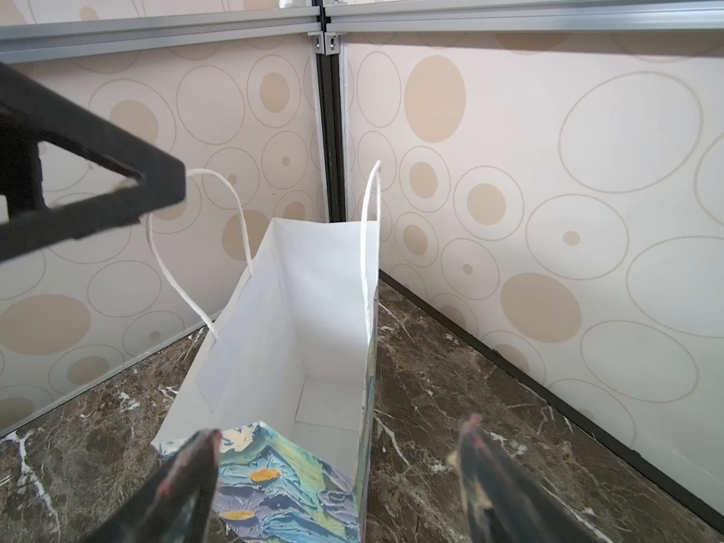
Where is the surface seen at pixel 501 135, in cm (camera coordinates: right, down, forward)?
(17.3, -16.0, 39.9)

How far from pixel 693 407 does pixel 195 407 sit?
515mm

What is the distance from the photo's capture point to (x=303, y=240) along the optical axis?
1.027ft

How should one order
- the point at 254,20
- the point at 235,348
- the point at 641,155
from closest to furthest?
the point at 235,348 < the point at 641,155 < the point at 254,20

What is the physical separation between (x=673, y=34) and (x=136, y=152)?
397mm

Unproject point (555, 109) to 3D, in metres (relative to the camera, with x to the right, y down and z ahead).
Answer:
(0.208, -0.163, 0.347)

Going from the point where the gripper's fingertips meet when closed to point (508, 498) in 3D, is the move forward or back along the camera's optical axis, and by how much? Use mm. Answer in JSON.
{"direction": "back", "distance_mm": 23}

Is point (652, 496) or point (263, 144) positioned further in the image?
point (263, 144)

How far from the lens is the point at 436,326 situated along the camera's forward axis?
55.6 cm

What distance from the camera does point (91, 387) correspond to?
49.9cm

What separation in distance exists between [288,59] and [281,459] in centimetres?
55.0

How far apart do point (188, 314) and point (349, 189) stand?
0.42 meters

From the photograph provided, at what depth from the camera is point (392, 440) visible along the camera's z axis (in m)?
0.41

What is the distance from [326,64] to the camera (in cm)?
52.7

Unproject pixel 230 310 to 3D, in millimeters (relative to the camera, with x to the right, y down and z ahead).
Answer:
(-107, 29, 235)

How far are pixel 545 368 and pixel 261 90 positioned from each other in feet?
2.01

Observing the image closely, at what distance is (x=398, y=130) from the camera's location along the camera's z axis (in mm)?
511

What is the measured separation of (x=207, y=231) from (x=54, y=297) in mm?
236

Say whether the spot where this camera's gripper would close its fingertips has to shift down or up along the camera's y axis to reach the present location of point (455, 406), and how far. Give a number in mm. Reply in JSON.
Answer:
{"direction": "down", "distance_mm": 131}

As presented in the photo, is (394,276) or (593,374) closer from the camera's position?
(593,374)

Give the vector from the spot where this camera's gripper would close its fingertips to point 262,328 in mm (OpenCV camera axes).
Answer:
(-91, 3, 198)

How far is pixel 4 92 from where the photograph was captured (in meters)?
0.07

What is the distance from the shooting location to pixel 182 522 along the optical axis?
0.07 metres

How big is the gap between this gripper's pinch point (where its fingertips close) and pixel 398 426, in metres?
0.37

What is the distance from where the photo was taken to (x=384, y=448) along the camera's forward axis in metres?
0.41

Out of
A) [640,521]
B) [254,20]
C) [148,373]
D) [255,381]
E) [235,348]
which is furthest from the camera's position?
[148,373]

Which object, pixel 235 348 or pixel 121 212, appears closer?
pixel 121 212
